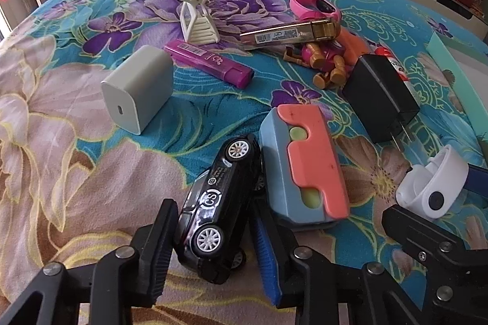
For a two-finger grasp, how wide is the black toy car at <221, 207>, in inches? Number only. 1.1
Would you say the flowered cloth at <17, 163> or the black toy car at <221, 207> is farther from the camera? flowered cloth
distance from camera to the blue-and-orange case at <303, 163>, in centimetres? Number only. 11.5
